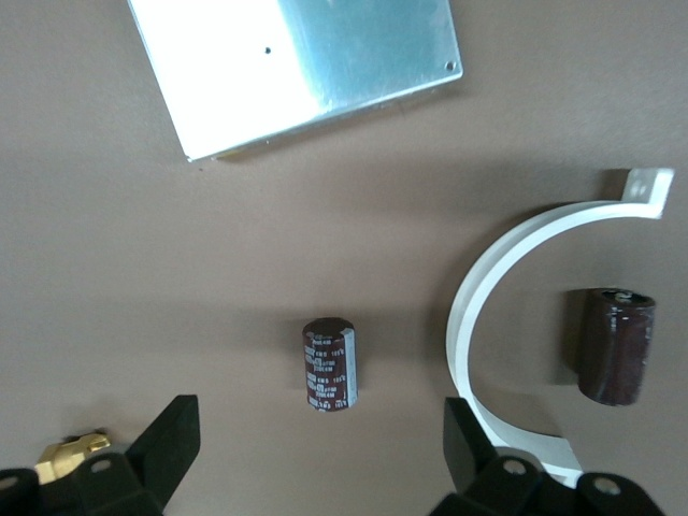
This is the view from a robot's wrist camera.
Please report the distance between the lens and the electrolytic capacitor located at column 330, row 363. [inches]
Roughly 9 in
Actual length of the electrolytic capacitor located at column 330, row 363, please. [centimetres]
Roughly 5 cm
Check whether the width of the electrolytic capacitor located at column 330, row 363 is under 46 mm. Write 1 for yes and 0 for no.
1
